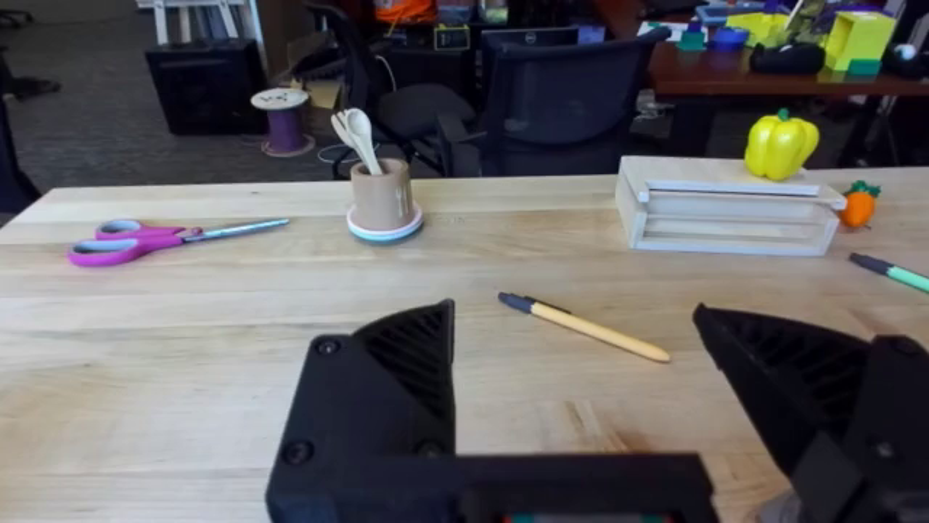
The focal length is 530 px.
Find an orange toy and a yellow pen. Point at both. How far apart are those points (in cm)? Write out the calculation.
Orange toy: pixel (862, 195), depth ≈ 52.8 cm
Yellow pen: pixel (524, 304), depth ≈ 43.5 cm
Difference across the image ≈ 36.4 cm
Depth difference = 52.8 - 43.5 = 9.3 cm
Distance = sqrt(difference across the image^2 + depth difference^2) = sqrt(36.4^2 + 9.3^2) = 37.6 cm
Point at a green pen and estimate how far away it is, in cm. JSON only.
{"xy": [873, 263], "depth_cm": 47.1}
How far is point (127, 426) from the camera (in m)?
0.359
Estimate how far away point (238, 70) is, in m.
2.843
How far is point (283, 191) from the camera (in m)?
0.623
